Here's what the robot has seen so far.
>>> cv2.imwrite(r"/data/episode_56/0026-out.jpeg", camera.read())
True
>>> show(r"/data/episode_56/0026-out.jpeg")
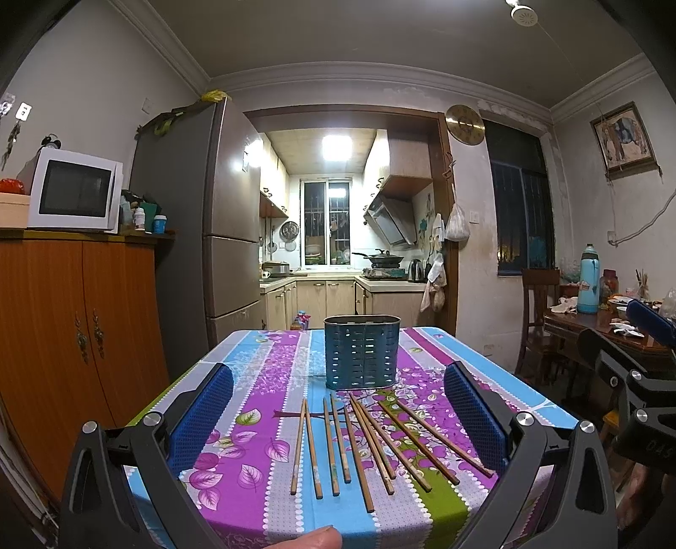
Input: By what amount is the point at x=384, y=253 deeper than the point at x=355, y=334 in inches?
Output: 95.8 in
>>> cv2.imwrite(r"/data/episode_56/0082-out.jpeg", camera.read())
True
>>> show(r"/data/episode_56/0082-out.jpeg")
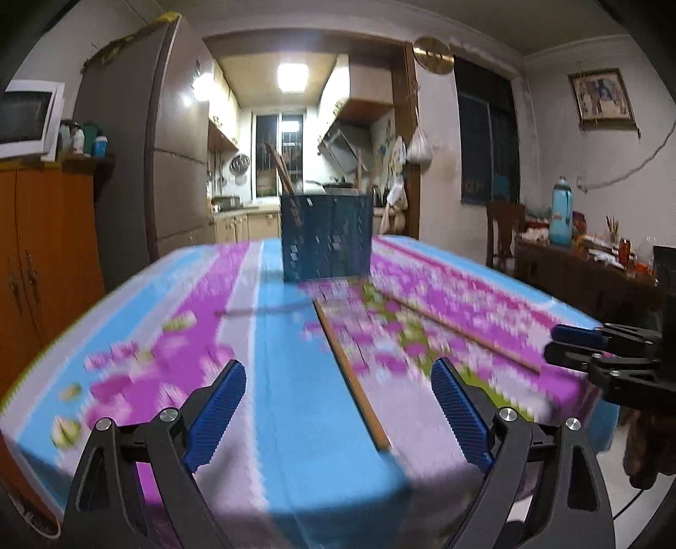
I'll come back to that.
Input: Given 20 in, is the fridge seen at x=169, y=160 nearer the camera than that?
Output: No
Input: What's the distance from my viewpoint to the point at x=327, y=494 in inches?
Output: 3.9 in
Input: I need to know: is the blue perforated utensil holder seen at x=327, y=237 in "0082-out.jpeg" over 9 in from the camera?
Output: Yes
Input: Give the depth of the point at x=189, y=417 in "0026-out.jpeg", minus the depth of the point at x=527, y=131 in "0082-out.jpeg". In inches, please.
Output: -60.1 in
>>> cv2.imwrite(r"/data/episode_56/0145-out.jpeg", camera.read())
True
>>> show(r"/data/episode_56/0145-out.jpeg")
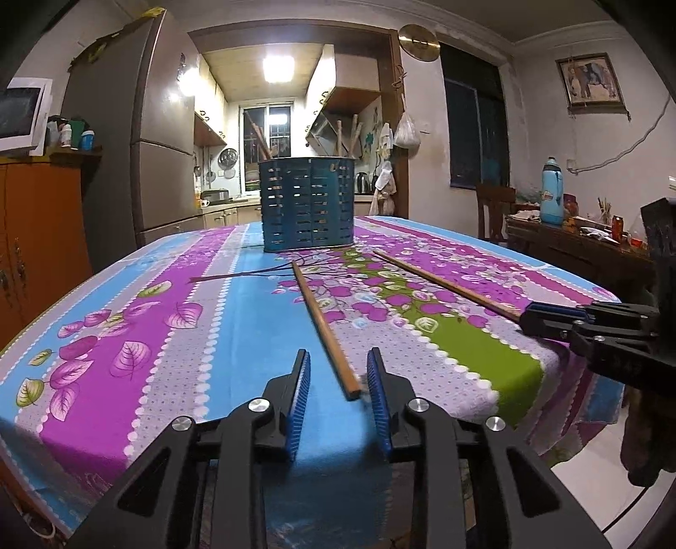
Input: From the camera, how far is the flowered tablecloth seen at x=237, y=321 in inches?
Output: 7.2 in
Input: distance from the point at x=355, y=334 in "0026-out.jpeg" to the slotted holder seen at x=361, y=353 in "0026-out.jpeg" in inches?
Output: 1.6 in
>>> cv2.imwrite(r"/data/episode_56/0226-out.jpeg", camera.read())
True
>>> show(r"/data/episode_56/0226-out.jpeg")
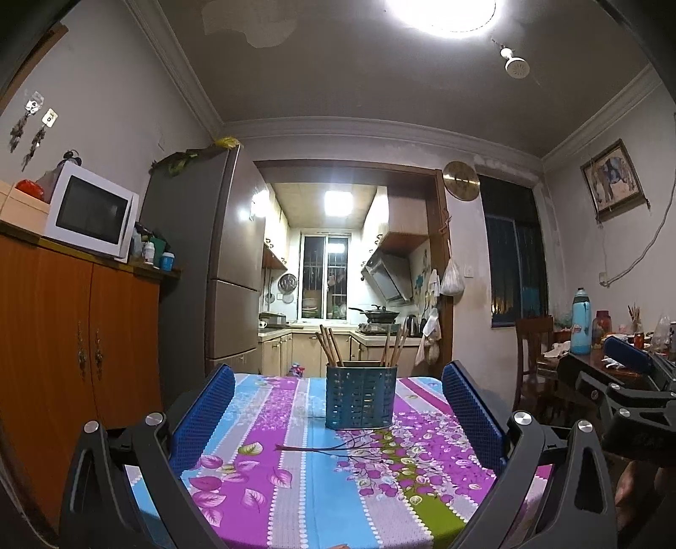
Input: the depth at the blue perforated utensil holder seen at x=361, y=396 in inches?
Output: 19.5 in
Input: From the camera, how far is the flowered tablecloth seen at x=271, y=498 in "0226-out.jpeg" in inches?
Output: 9.6 in
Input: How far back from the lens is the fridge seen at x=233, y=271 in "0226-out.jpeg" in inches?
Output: 46.5 in
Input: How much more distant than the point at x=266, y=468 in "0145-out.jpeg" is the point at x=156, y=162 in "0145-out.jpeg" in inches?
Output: 27.3 in
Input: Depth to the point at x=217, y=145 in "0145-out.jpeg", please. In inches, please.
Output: 115.2 in
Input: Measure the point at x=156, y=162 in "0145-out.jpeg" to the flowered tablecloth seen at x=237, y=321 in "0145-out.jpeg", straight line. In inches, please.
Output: 40.1 in
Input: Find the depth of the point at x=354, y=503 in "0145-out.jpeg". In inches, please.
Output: 3.2 in
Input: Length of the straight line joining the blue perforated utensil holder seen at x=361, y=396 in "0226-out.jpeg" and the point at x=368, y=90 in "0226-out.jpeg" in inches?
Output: 75.7 in
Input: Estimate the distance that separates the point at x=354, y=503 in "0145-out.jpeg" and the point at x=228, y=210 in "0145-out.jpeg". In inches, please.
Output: 110.4 in
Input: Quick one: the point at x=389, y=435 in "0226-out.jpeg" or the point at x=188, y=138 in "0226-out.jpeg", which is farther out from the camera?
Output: The point at x=188, y=138 in "0226-out.jpeg"
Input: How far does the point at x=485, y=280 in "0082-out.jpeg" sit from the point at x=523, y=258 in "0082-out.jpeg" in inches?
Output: 32.7 in
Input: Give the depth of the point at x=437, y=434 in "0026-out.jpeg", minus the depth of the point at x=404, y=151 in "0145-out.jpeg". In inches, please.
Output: -46.1 in
